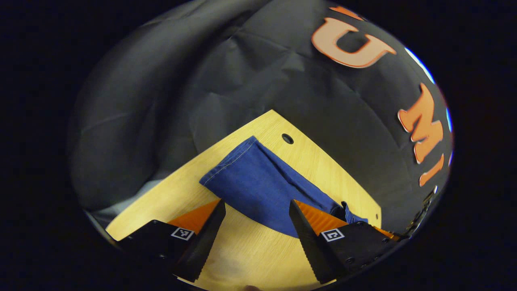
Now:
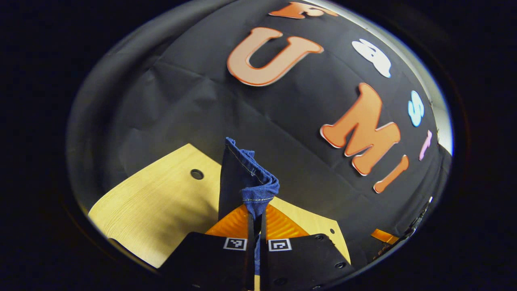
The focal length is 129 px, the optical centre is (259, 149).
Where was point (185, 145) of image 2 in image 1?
[269, 111]
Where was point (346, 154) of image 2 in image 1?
[412, 139]
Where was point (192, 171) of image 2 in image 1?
[283, 135]
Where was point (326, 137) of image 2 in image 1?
[401, 120]
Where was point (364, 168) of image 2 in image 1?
[420, 156]
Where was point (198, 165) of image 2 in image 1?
[286, 130]
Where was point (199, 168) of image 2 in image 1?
[287, 133]
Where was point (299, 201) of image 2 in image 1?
[364, 178]
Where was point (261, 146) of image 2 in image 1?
[349, 116]
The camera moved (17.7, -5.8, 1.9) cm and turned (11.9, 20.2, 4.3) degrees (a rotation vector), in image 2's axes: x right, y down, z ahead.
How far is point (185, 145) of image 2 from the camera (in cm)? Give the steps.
In image 1: (269, 111)
Lens distortion: too large to triangulate
Depth ≈ 55.5 cm
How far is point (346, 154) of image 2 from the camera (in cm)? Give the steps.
In image 1: (412, 139)
Lens distortion: too large to triangulate
Depth ≈ 46.0 cm
